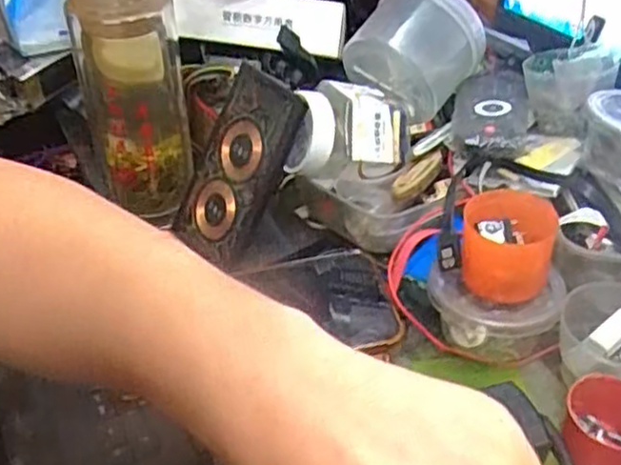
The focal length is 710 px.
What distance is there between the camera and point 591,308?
16.38 inches

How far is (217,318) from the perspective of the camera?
0.893ft

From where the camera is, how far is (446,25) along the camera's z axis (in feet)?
1.648

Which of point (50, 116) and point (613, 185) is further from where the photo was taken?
point (50, 116)

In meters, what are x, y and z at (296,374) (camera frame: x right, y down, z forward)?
(-0.005, 0.051, 0.251)

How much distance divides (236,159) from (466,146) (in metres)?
0.152

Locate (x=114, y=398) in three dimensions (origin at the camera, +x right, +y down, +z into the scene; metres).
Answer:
(-0.146, 0.124, 0.534)

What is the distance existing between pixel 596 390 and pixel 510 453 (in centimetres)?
16.3

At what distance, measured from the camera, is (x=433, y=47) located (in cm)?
50.4

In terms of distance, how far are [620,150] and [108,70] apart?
1.153ft

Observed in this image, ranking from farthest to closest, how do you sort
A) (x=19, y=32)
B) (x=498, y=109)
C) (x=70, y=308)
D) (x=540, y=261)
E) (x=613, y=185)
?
(x=19, y=32)
(x=498, y=109)
(x=613, y=185)
(x=540, y=261)
(x=70, y=308)

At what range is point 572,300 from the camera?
16.36 inches

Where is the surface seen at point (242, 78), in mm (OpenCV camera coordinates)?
(-43, -98, 452)

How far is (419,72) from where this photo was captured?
20.50 inches

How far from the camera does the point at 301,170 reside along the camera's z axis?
1.526ft

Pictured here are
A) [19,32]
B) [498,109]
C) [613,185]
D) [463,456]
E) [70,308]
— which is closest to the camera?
[463,456]

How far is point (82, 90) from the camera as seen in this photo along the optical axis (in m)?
0.589

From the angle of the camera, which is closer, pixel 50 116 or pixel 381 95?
pixel 381 95

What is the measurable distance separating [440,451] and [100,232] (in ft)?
0.602

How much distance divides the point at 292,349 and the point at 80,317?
10.1cm

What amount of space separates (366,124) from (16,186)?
0.699 ft

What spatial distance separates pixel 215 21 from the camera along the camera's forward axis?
53.7cm

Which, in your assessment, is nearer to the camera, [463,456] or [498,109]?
[463,456]
